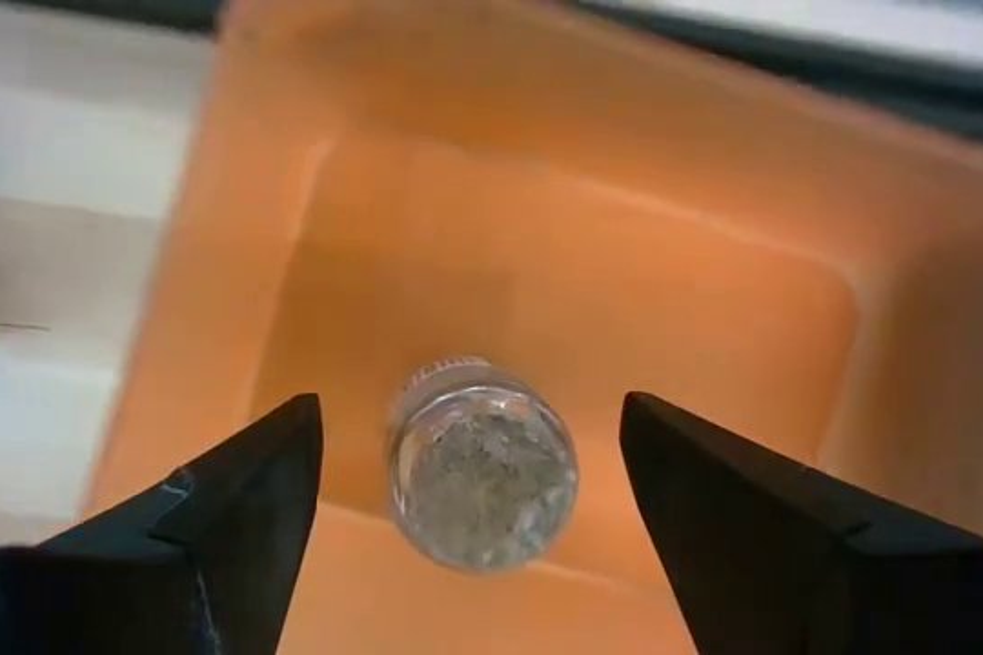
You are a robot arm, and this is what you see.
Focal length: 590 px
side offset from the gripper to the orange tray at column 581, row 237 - 35mm right
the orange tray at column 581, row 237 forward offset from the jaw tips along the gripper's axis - 82mm
